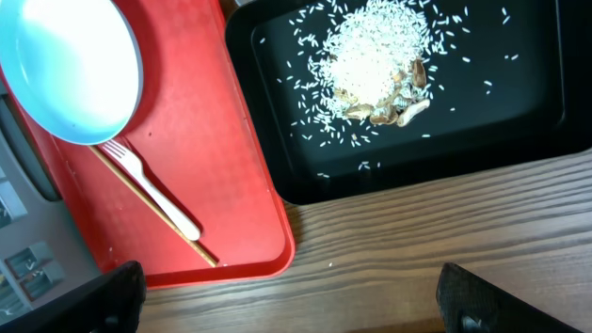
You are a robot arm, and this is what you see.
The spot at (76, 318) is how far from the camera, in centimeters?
6.5 centimeters
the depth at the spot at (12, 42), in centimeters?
33.7 centimeters
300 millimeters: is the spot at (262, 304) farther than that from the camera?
yes
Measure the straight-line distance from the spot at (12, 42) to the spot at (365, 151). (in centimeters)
41.2 centimeters
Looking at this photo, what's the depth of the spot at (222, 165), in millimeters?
347 millimeters
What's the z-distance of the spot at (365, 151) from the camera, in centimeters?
30.8 centimeters
